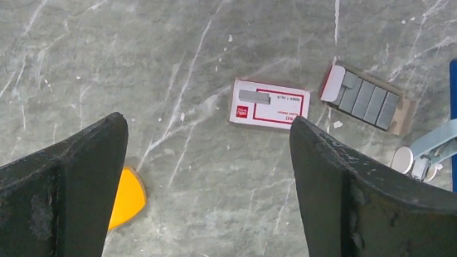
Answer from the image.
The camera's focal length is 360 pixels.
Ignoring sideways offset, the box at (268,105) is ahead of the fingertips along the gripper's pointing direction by 0.100 metres.
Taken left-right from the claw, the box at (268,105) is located 0.045 metres right.
